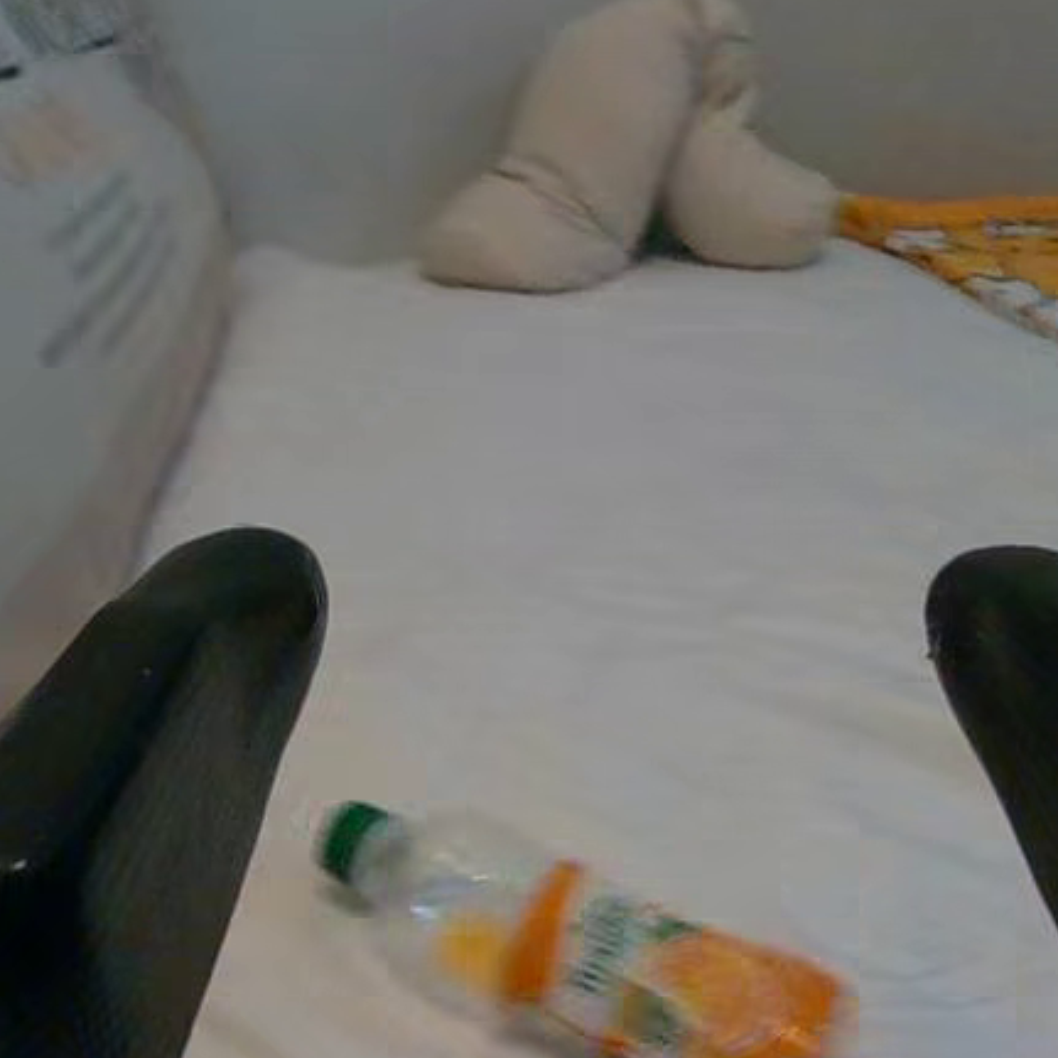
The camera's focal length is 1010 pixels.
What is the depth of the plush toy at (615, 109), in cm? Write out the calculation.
Physical span ~ 25.8 cm
Edges: (605, 9), (632, 258)
Span in the image = sqrt((632 - 605)**2 + (258 - 9)**2) = 250 px
Depth = focal length * physical span / span in the image = 1010 * 25.8 / 250 = 104.2 cm
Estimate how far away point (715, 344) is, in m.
0.90
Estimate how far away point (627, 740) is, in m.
0.46
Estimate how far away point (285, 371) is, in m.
0.87
